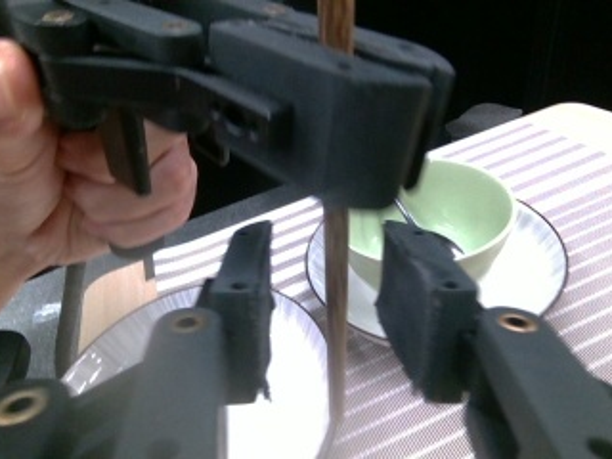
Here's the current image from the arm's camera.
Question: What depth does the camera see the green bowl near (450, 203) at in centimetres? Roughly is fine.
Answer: 33 cm from the camera.

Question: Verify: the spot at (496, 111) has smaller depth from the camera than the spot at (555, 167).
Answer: nope

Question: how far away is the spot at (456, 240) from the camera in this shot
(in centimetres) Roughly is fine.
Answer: 32 cm, roughly.

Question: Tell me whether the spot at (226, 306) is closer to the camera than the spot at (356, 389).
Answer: yep

